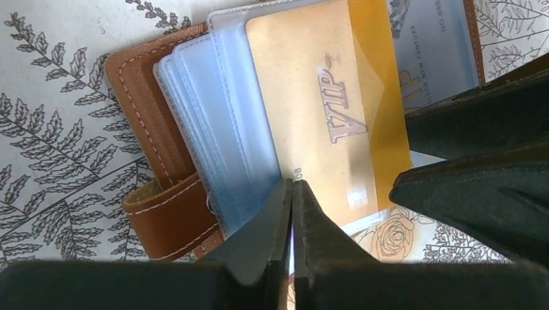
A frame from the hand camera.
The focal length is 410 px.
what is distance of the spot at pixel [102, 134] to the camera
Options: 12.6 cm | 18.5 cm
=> 12.6 cm
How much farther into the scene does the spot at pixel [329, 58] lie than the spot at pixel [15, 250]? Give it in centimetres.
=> 2.3 cm.
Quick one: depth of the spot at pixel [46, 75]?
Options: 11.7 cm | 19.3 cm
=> 11.7 cm
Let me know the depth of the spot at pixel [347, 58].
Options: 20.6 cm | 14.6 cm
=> 14.6 cm
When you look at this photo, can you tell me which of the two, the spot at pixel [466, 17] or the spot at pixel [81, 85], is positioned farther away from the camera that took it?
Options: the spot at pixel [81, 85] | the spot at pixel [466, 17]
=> the spot at pixel [466, 17]
